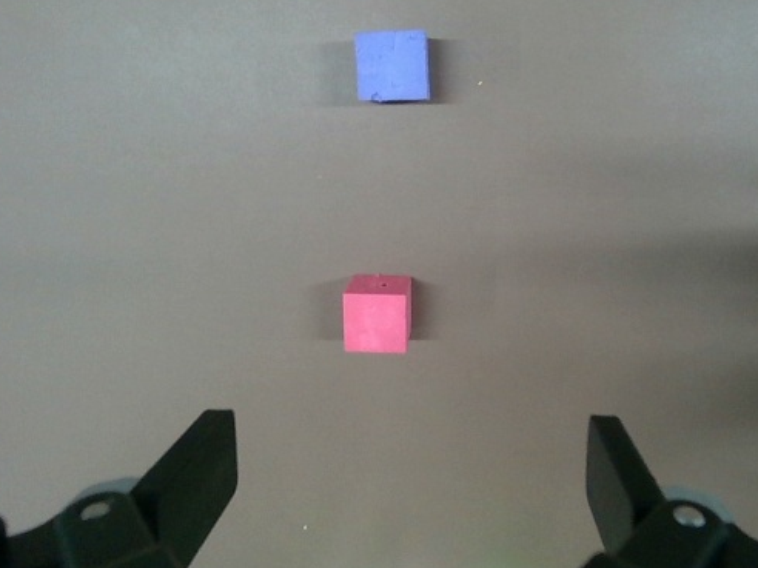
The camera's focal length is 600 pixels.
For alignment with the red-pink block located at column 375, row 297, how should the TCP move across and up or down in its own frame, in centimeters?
Shift 6.1 centimeters left and 4.2 centimeters down.

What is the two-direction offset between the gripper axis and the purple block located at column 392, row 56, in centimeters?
It's 4.1 centimeters left and 17.6 centimeters up.

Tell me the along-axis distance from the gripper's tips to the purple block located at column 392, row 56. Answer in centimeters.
37.1 centimeters forward.

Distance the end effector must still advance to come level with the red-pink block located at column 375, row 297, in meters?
About 0.395 meters along the axis.

